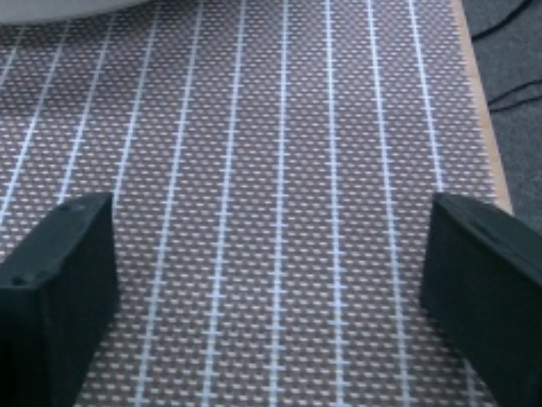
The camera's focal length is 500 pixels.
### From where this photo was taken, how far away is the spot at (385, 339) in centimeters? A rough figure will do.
10 cm

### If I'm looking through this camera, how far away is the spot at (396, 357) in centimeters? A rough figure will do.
10 cm

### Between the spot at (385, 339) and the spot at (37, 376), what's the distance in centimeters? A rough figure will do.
7 cm

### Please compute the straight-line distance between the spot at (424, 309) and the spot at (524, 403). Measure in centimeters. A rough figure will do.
4 cm

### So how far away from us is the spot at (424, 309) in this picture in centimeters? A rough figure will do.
11 cm

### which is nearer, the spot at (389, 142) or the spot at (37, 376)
The spot at (37, 376)

